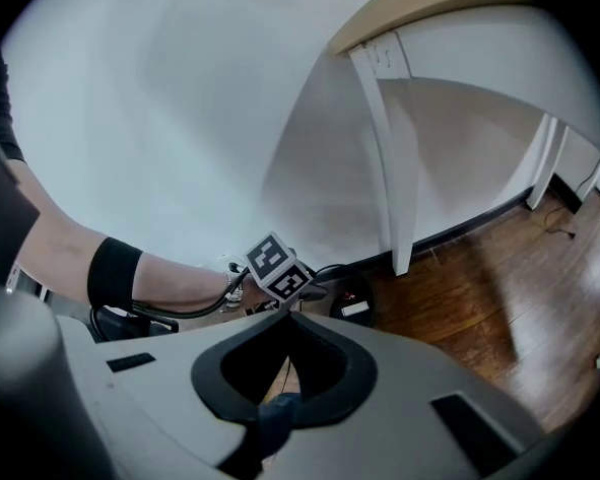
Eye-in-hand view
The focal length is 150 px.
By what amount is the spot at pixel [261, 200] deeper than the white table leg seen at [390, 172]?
4.1in behind.
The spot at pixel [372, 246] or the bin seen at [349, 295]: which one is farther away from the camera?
The bin seen at [349, 295] is further.
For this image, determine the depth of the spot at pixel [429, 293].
It's roughly 19.7in from the lens.
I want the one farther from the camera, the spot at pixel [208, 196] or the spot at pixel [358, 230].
That's the spot at pixel [358, 230].
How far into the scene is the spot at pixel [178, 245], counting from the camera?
19.1in.
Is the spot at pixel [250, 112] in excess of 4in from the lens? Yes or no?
yes
